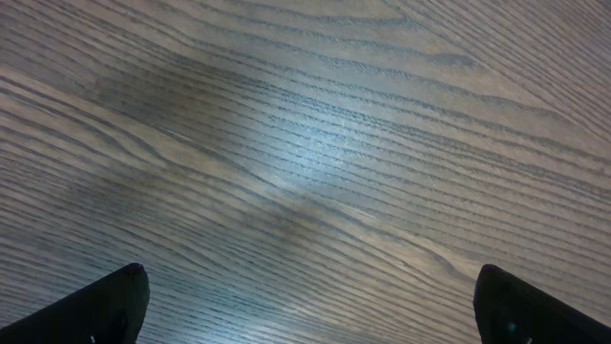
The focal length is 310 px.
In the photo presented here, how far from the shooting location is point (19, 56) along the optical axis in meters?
0.15

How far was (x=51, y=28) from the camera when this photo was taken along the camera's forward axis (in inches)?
6.03

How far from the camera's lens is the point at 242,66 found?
173 millimetres

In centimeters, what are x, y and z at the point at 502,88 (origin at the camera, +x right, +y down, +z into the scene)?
(13.1, -5.7, 20.7)

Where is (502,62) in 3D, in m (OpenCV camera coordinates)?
(0.130, -0.074, 0.205)

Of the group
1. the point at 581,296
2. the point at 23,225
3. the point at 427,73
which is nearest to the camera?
the point at 23,225

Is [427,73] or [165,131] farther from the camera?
[427,73]

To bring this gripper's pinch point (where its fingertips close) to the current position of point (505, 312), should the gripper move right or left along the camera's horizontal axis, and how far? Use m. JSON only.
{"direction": "right", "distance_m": 0.047}

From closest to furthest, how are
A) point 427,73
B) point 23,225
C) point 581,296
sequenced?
point 23,225
point 427,73
point 581,296

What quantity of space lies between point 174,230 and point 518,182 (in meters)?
0.23

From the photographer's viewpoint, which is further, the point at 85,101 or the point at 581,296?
the point at 581,296

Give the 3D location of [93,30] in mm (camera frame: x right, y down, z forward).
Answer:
(-110, -73, 157)

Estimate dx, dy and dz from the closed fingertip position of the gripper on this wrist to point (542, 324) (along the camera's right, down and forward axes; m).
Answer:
(0.049, -0.003, -0.032)

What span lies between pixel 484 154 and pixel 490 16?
9.0cm

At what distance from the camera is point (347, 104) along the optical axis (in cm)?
18.6

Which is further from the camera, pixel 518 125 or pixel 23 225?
pixel 518 125

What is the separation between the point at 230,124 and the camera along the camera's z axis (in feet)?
0.57

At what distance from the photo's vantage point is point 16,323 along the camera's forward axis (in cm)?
6.2

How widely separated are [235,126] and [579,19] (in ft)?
0.81

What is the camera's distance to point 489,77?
0.20 m

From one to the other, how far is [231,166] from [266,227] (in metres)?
0.04

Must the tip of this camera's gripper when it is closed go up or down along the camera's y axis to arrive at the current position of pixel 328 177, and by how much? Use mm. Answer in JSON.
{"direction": "up", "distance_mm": 32}

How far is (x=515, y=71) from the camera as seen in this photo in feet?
0.68

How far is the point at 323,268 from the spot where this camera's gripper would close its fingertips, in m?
0.10

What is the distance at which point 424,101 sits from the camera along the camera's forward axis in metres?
0.20

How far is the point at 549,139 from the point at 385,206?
0.13 meters

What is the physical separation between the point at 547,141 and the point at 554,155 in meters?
0.01
